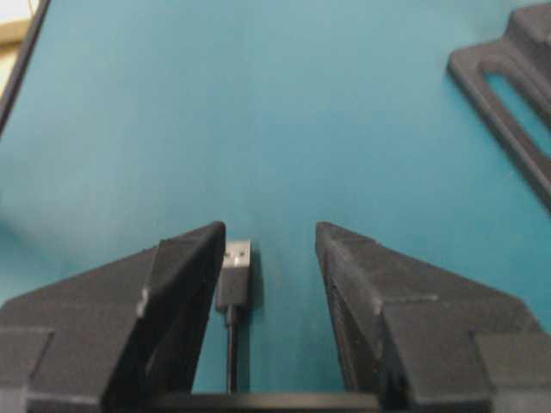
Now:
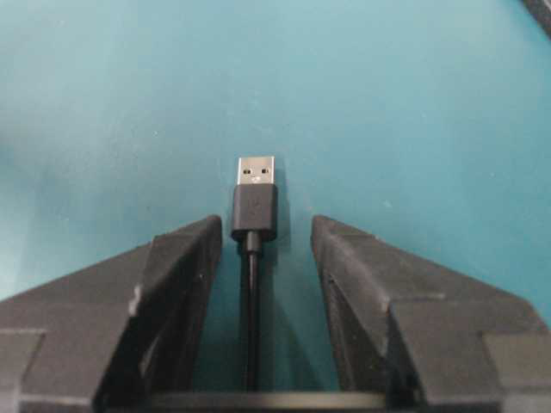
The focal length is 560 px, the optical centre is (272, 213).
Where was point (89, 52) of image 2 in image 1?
[98, 168]
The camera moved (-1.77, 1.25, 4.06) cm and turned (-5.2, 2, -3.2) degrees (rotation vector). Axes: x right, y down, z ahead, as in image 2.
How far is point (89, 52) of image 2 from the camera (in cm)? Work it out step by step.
Match in image 1: (98, 168)
Lens distortion: small
Without the rotation = (98, 168) rotated by (5.2, -2, 3.2) degrees = (78, 105)
Shift in y = 105 − 52 = 53 px
Pixels from centre = 105 − 213 = -108 px
Depth = (focal length × move down − pixels from centre × move ahead) ÷ shift = (560 × 1.25 − (-108) × 4.06) ÷ 53 = (700 − (-438.48)) ÷ 53 = 1138.48 ÷ 53 = 21.5 cm
